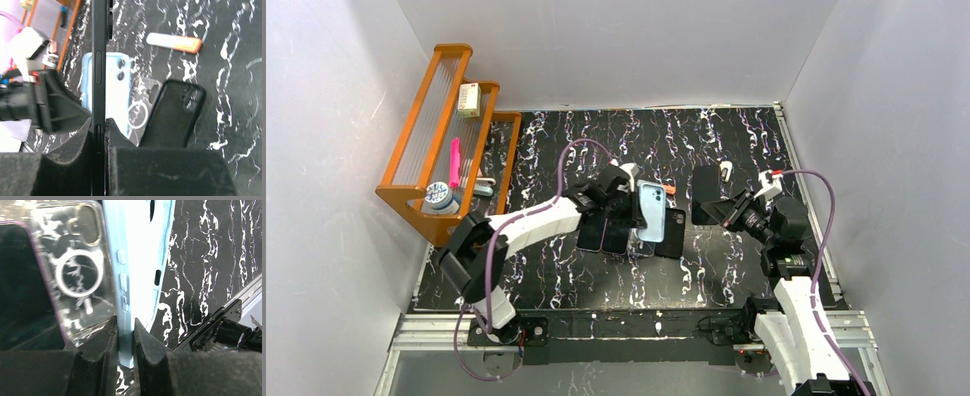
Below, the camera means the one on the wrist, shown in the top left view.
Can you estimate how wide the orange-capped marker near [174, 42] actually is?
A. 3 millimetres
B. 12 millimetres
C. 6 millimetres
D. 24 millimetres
D

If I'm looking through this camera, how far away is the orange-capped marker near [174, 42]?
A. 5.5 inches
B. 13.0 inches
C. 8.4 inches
B

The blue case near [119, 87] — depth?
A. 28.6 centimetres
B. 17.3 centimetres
A

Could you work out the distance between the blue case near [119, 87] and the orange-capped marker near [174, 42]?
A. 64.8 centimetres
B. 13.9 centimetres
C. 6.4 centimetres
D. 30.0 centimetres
B

